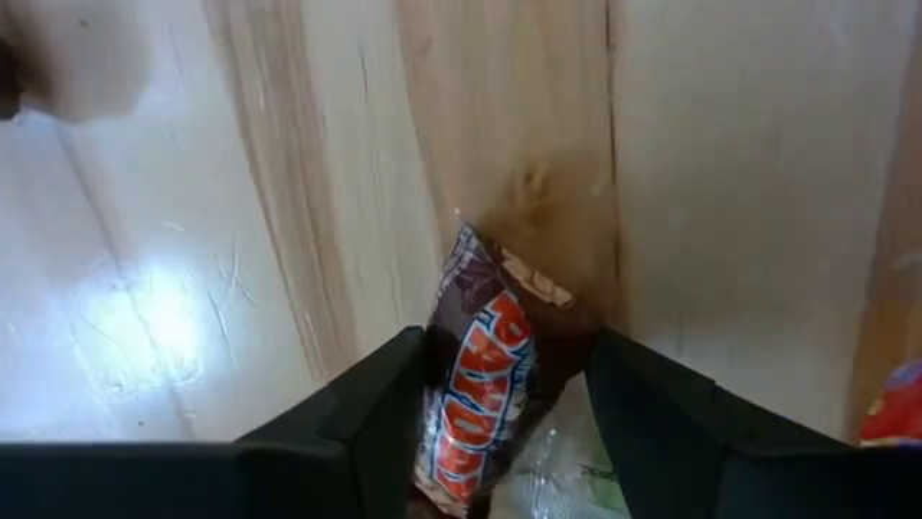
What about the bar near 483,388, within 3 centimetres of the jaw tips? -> Yep.
